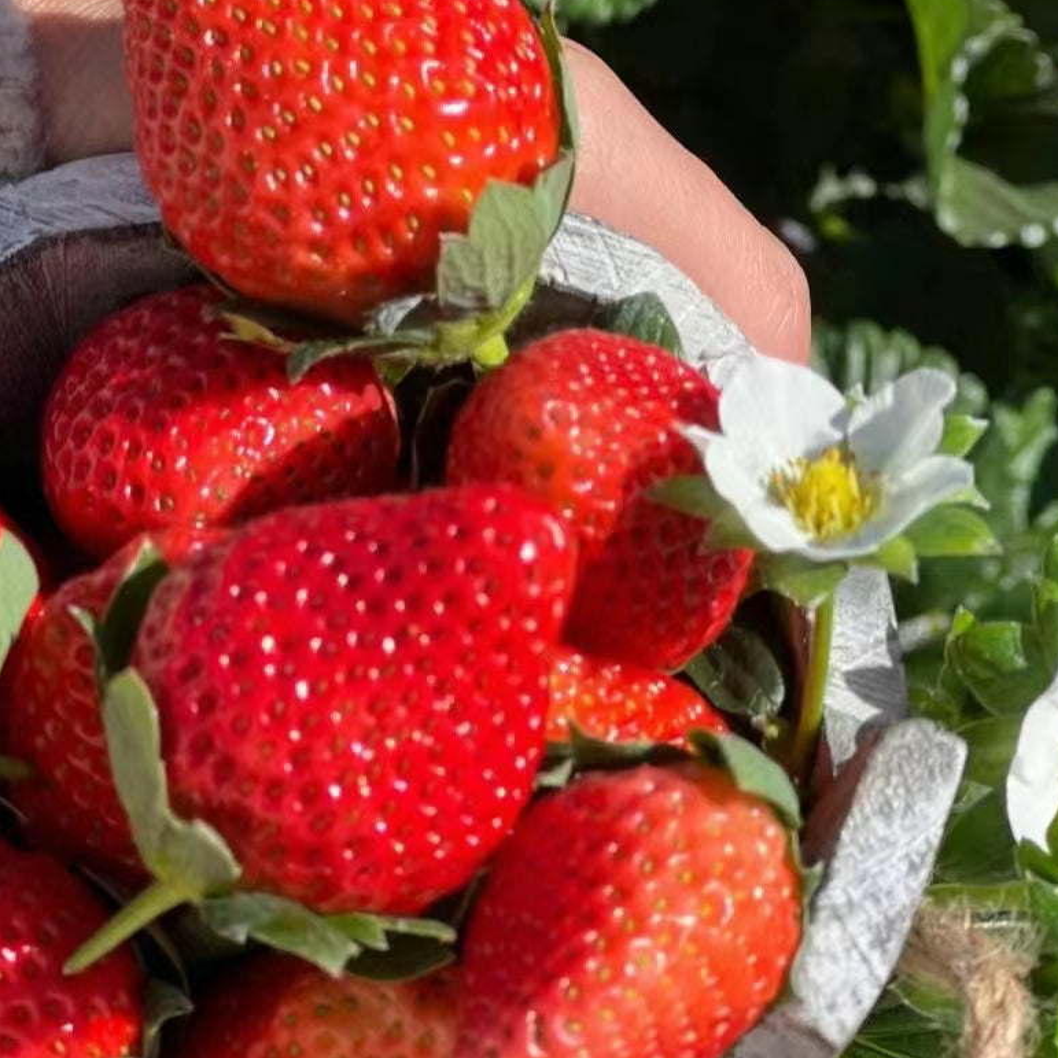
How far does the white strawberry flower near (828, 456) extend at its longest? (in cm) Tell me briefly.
It's about 2.8 centimetres long.
